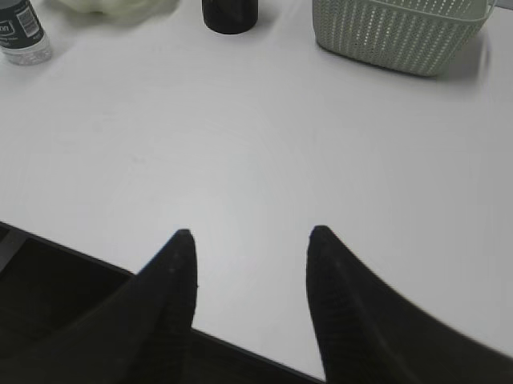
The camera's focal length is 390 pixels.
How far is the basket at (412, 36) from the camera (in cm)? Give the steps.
Actual span ≈ 17.3 cm
Edge pixels: (316, 38), (470, 38)
Span in the image = 470 - 316 = 154 px
Distance = focal length * actual span / span in the image = 390 * 17.3 / 154 = 43.8 cm
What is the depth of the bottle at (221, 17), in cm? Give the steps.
Actual span ≈ 7.1 cm
Edge pixels: (203, 17), (257, 17)
Span in the image = 257 - 203 = 54 px
Distance = focal length * actual span / span in the image = 390 * 7.1 / 54 = 51.3 cm
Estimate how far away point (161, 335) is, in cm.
7.9
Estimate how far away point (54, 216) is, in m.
0.36
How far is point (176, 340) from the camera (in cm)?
9.4
